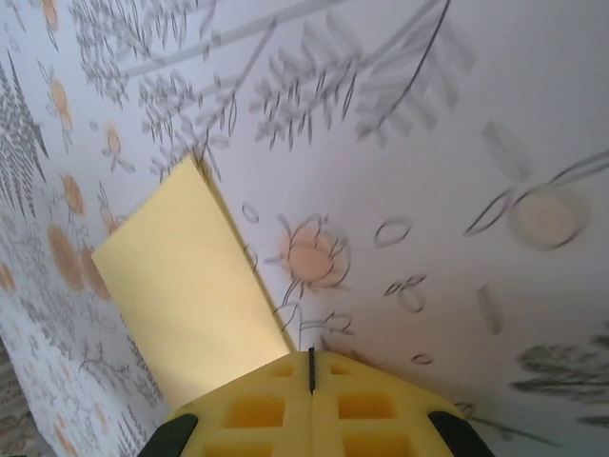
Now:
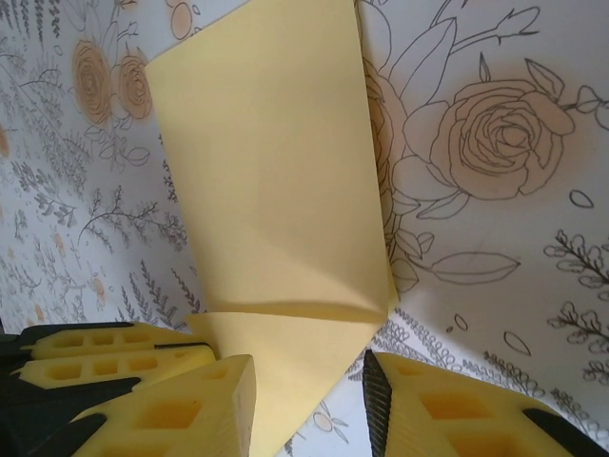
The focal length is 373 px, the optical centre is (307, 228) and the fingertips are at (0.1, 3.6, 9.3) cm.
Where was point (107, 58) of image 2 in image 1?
[72, 245]
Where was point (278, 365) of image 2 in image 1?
out of view
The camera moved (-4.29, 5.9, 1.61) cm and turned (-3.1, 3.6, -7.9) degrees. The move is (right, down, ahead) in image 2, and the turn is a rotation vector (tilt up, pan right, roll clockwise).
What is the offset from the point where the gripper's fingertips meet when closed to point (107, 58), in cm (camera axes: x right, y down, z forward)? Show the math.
Match in image 1: (72, 245)
Lens distortion: small
Without the rotation = (72, 245) rotated by (3.1, -3.6, 7.9) degrees = (39, 190)
Disparity in y = 190 - 58 = 132 px
Pixels from centre = 190 - 228 = -38 px
Depth = (focal length * move down - pixels from centre * move ahead) / disparity = (373 * 5.9 - (-38) * 1.61) / 132 = (2200.7 - (-61.18)) / 132 = 2261.88 / 132 = 17.1 cm
Right of the camera: about -9.3 cm
Down from the camera: about -7.9 cm
Offset = (right, down, depth) - fingertips = (-9.3, -7.9, 17.1) - (0.1, 3.6, 9.3) = (-9.4, -11.5, 7.8) cm
Between the fingers? no
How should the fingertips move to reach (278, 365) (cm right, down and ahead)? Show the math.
Match in image 1: out of view, so can't triangulate
Estimated depth: about 13.5 cm
Right of the camera = (x - centre x) * depth / focal length = (278 - 307) * 13.5 / 373 = -1.0 cm
Down from the camera = (y - centre y) * depth / focal length = (365 - 228) * 13.5 / 373 = 5.0 cm
Offset = (right, down, depth) - fingertips = (-1.0, 5.0, 13.5) - (0.1, 3.6, 9.3) = (-1.1, 1.4, 4.2) cm
Between the fingers? no
